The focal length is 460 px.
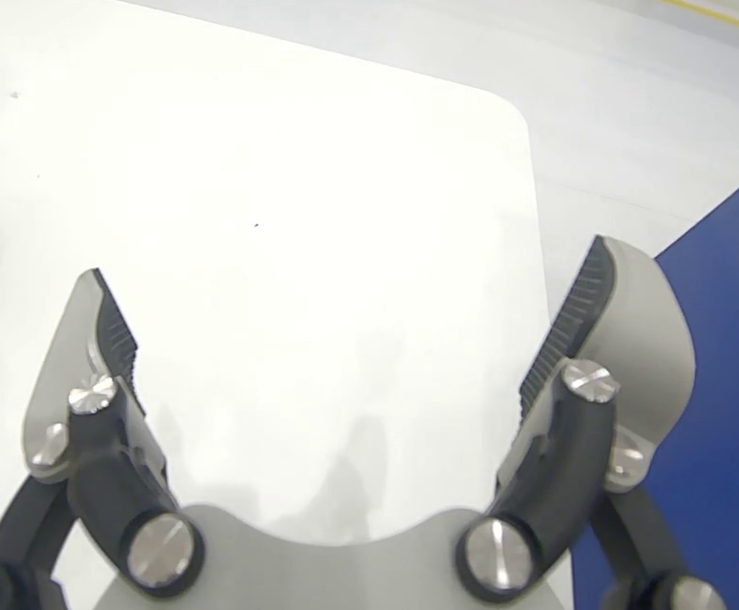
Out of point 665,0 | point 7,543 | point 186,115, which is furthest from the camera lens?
point 665,0

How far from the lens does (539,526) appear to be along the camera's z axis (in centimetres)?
6.8

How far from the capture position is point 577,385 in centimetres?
7.7

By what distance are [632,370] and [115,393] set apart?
3.55 inches

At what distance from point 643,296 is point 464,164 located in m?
0.366

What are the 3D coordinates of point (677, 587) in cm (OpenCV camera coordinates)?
(4.6, 4.2, 7.5)

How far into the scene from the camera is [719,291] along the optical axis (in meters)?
0.286

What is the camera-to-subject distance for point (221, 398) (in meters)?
0.274

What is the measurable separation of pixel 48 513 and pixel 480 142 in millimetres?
453

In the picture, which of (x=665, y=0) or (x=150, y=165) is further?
(x=665, y=0)

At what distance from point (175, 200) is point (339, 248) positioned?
0.435 ft

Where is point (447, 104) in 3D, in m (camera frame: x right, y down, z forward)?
(0.088, -0.211, 0.466)

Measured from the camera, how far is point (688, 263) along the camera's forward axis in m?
0.313

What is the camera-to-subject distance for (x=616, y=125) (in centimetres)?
177.3

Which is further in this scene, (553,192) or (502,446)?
(553,192)

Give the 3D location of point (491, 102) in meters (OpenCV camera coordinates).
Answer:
(0.137, -0.219, 0.482)

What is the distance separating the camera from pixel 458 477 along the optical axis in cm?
28.8

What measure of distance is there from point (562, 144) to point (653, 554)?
179.9 centimetres

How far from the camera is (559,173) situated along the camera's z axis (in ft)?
5.085

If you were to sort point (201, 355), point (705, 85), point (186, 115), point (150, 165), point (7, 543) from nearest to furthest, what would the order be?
point (7, 543) < point (201, 355) < point (150, 165) < point (186, 115) < point (705, 85)

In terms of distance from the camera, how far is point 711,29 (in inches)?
97.79

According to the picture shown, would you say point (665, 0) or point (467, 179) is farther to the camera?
point (665, 0)

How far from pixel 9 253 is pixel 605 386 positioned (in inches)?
13.73
